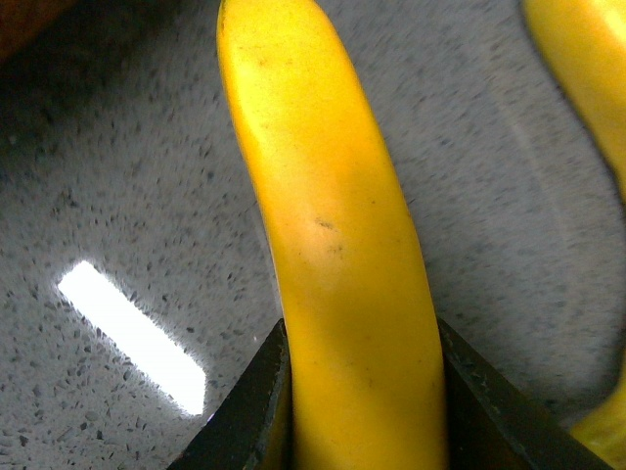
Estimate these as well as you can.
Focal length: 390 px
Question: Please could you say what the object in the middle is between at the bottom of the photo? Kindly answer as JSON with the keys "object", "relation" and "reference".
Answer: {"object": "long yellow object", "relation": "between", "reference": "black gripper fingers"}

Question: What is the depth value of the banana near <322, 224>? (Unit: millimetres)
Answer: 75 mm

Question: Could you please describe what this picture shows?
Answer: The picture shows a long yellow, banana-like object between black gripper fingers, above a speckled grey surface with more yellow items at the right edge.

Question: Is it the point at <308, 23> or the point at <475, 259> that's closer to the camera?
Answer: The point at <308, 23>

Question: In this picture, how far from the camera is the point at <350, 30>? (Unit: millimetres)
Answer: 167 mm

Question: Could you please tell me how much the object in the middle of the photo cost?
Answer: I'm sorry, but I can't tell its price from the photo.

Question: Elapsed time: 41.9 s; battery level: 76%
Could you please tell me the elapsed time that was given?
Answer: It is 41.9 s.

